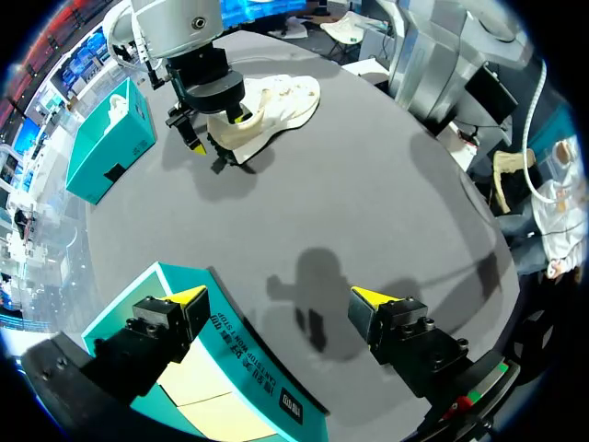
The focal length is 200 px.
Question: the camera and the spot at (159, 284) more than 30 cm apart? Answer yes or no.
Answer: No.

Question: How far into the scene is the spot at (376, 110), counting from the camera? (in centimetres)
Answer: It's roughly 40.3 cm from the lens.

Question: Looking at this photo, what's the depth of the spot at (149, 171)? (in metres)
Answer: Roughly 0.398 m.

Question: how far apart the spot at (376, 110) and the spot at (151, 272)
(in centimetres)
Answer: Roughly 56.3 cm.

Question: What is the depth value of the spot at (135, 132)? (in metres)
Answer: Around 0.351 m.

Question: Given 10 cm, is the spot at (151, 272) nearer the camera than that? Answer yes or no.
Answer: No.

